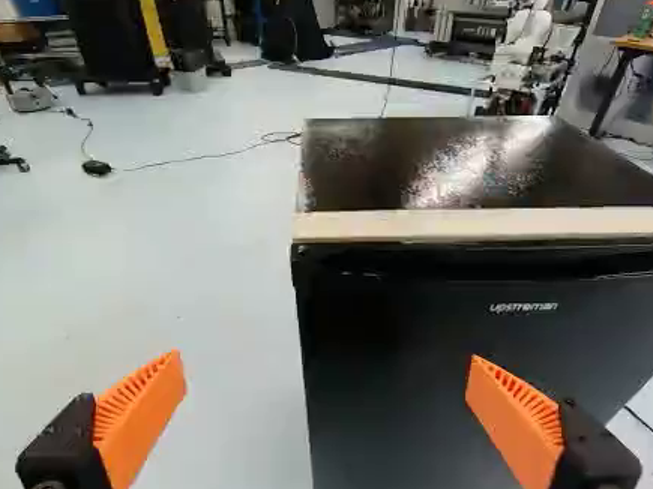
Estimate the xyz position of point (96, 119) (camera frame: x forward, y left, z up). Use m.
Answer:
(3.426, 2.106, 1.133)

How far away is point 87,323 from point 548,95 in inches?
123.72

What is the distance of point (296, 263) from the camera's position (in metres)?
0.35

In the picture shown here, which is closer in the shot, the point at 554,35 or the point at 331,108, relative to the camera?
the point at 554,35

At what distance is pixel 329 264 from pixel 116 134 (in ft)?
11.00

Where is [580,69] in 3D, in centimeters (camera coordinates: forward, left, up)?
(294.5, -200.5, 137.0)

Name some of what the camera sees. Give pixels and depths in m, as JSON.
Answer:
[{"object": "floor", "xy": [107, 299], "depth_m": 1.438}, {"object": "black fridge", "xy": [481, 156], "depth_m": 0.537}]

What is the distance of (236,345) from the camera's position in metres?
1.24

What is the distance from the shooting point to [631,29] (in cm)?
261.3

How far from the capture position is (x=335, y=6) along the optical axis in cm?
693.7

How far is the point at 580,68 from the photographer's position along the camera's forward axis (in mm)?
2941

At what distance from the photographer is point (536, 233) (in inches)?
14.62

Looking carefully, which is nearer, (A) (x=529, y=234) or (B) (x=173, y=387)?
(B) (x=173, y=387)

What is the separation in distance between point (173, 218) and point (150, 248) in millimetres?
285

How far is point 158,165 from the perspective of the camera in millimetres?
2545

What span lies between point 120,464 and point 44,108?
470.6cm

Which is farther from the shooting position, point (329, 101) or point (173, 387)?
point (329, 101)

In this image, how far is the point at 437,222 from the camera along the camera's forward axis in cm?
39.0
